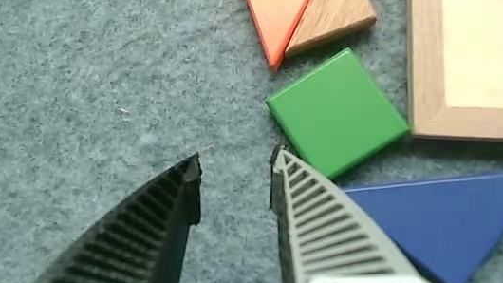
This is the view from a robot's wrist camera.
The green square is roughly 3.4 centimetres across.
The range from the camera to the big blue triangle at pixel (446,222) is 13.1 centimetres.
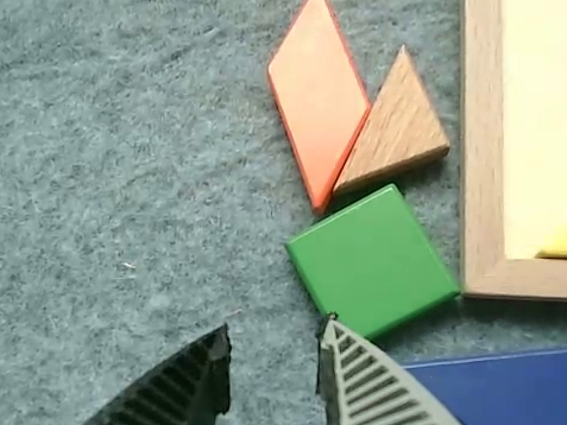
The range from the camera to the big blue triangle at pixel (537,406) is 12.9 centimetres.
